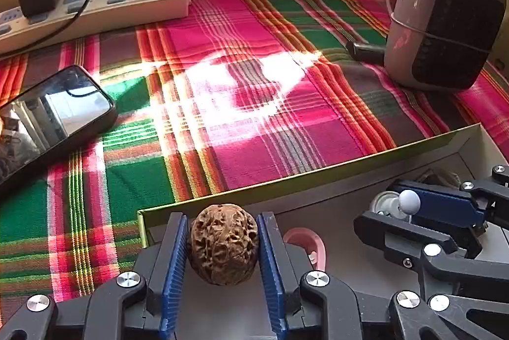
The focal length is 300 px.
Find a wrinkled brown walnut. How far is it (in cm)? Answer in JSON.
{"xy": [223, 243], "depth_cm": 10.0}
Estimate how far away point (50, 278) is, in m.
0.13
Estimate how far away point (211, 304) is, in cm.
12.7
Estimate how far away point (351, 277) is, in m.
0.14
